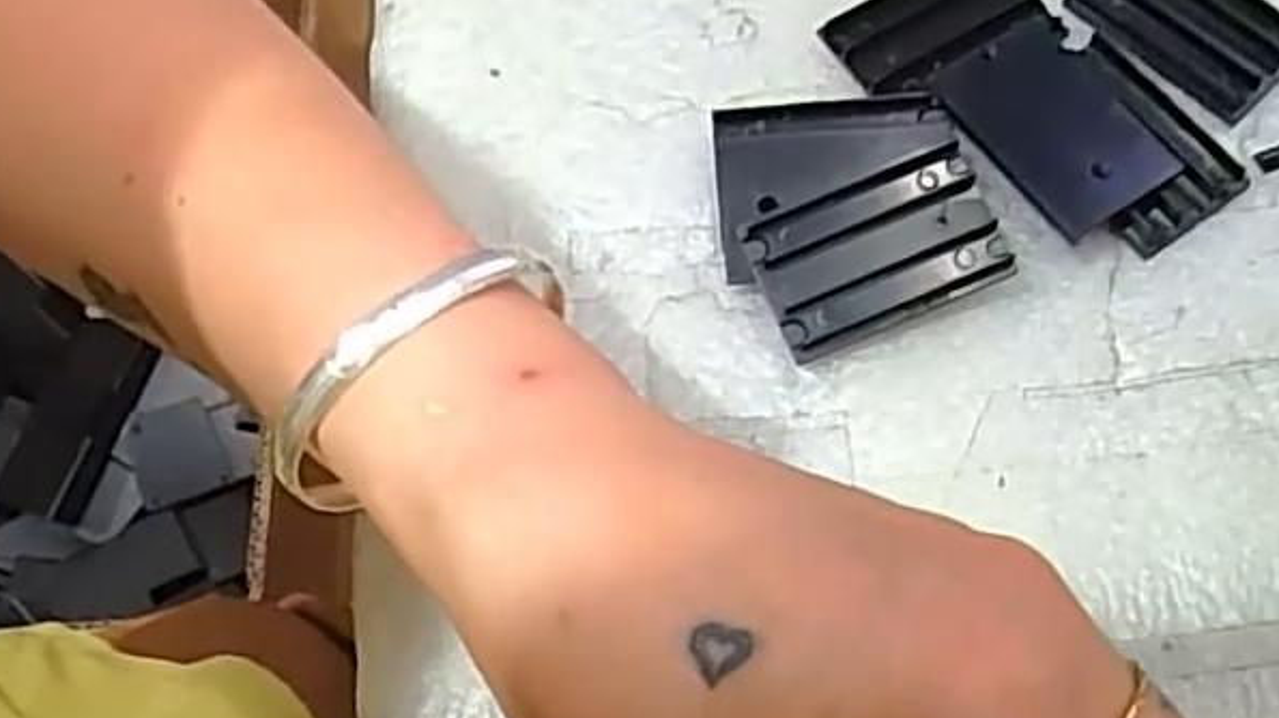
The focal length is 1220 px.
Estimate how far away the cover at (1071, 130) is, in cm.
29.8
